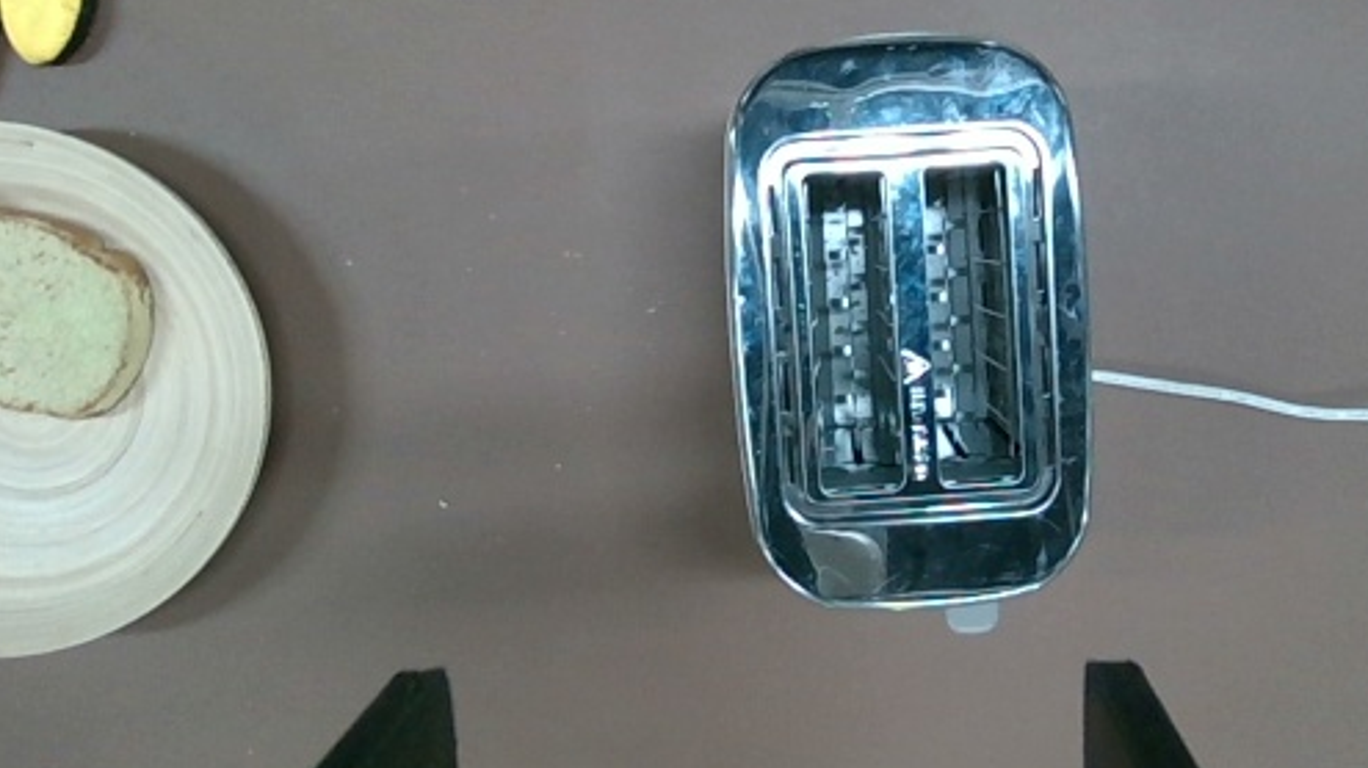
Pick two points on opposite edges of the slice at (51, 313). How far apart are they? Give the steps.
Actual size ~ 11.1 cm
Edges: (51, 219), (51, 413)
Apparent size = 413 - 219 = 194 px
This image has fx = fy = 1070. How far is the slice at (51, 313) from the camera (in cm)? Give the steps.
Distance from the camera = focal length * actual size / apparent size = 1070 * 11.1 / 194 = 61.2 cm
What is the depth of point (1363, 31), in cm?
63.4
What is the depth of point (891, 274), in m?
0.462
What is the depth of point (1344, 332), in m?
0.644
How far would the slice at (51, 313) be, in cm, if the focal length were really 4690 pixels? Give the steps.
Distance from the camera = focal length * actual size / apparent size = 4690 * 11.1 / 194 = 268.3 cm
